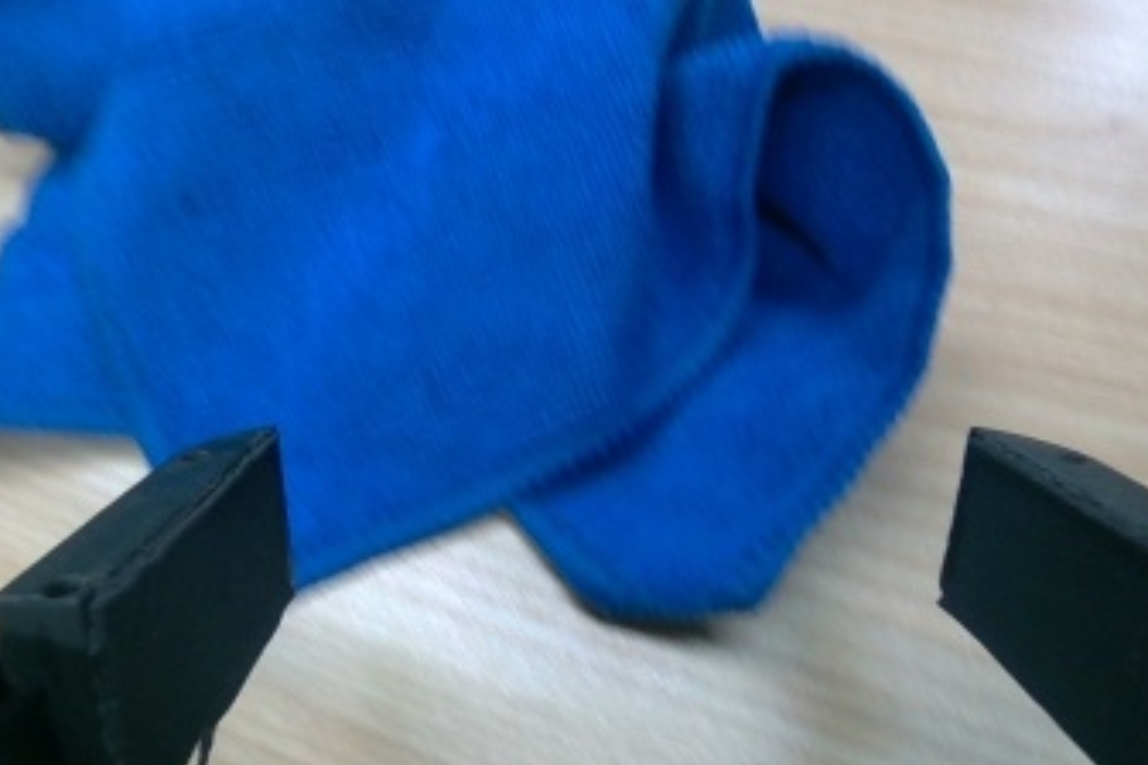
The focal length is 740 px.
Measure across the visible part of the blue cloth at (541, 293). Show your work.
Actual span ≈ 19.3 cm
Opposite edges: (9, 236), (930, 336)
Apparent span = √((930 - 9)² + (336 - 236)²) = 926 px
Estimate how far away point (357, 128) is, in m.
0.142
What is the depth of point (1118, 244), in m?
0.164
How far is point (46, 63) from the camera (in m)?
0.159
